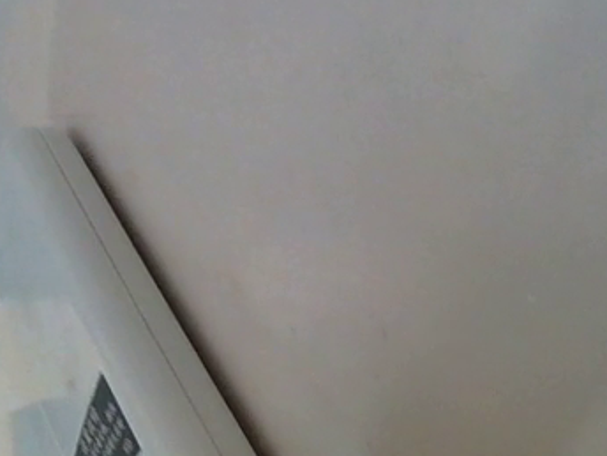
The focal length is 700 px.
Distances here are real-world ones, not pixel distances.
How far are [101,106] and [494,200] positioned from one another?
100 mm

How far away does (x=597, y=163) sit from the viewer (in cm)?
6.9

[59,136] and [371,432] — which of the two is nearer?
[371,432]

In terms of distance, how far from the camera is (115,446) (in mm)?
126

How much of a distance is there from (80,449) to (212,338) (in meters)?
0.042

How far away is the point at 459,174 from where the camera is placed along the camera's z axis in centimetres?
8.1

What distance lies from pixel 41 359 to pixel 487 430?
0.108 meters

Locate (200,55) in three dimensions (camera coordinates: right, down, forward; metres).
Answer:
(-0.017, -0.029, 0.118)

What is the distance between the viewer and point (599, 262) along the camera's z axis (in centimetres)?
7.0

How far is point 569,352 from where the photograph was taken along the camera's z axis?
0.073 meters

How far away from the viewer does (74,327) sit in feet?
0.437

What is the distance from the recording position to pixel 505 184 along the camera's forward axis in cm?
7.7

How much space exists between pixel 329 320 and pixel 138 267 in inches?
1.93

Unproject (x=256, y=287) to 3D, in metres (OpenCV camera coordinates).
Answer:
(-0.008, 0.010, 0.116)

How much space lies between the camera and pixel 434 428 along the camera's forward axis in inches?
3.54

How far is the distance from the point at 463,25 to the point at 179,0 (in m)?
0.060

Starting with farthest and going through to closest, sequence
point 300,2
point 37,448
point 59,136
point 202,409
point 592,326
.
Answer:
1. point 37,448
2. point 59,136
3. point 202,409
4. point 300,2
5. point 592,326

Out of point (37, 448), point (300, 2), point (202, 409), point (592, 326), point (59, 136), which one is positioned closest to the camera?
point (592, 326)

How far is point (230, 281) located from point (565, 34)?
0.234ft

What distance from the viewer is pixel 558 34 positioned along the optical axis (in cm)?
7.0

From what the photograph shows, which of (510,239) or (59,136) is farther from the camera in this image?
(59,136)

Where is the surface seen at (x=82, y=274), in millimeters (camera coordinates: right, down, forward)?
(-41, 9, 129)

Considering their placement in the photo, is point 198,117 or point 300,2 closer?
point 300,2
